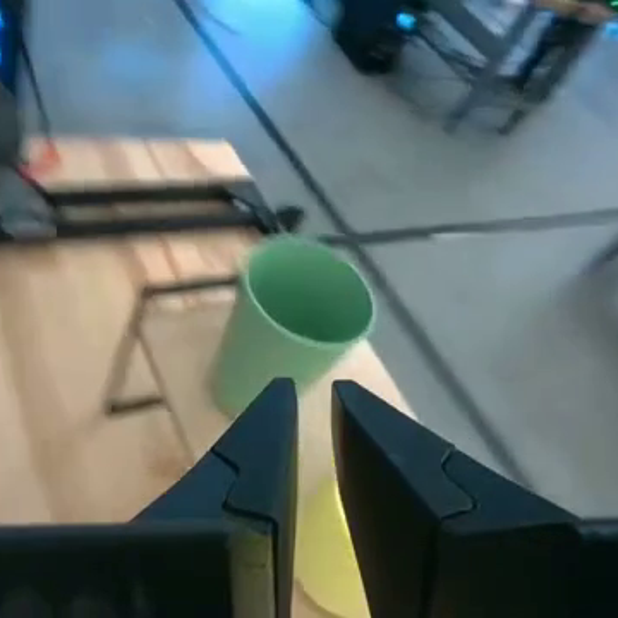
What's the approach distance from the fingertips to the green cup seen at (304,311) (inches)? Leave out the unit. 10.4
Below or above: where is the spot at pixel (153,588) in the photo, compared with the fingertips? below
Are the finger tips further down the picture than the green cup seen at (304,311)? yes
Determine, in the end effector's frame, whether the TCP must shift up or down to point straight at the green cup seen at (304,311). down
